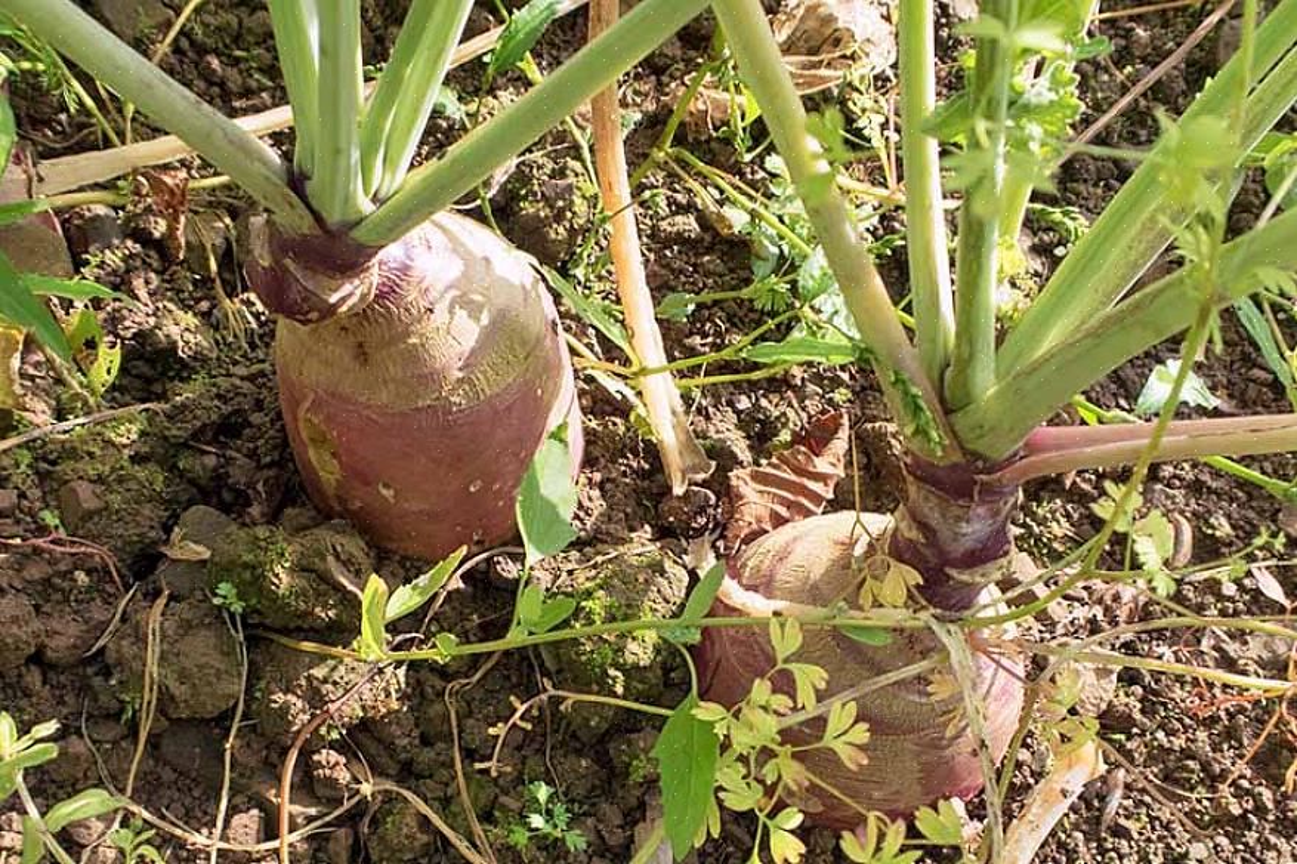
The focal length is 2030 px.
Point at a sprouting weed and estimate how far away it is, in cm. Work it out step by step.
Pixel: (544, 821)
Opposite edges: (525, 807), (584, 848)
Size in pixels = sqrt((584 - 525)**2 + (848 - 807)**2) = 72 px
Actual size ~ 2.6 cm
Depth = focal length * actual size / size in pixels = 2030 * 2.6 / 72 = 73.3 cm
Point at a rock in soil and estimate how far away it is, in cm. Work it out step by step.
Pixel: (615, 601)
Opposite edges: (599, 731), (621, 545)
Size in pixels = sqrt((621 - 599)**2 + (731 - 545)**2) = 187 px
Actual size ~ 6.9 cm
Depth = focal length * actual size / size in pixels = 2030 * 6.9 / 187 = 74.9 cm
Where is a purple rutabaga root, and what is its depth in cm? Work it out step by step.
Pixel: (416, 378)
Opposite edges: (342, 238), (499, 540)
Size in pixels = sqrt((499 - 342)**2 + (540 - 238)**2) = 340 px
Actual size ~ 11.8 cm
Depth = focal length * actual size / size in pixels = 2030 * 11.8 / 340 = 70.5 cm
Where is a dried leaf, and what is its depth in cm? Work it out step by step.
Pixel: (788, 483)
Opposite edges: (725, 539), (849, 428)
Size in pixels = sqrt((849 - 725)**2 + (539 - 428)**2) = 166 px
Actual size ~ 6.5 cm
Depth = focal length * actual size / size in pixels = 2030 * 6.5 / 166 = 79.5 cm
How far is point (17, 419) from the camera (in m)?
0.743
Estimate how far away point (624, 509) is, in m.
0.794
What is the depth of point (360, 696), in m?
0.723
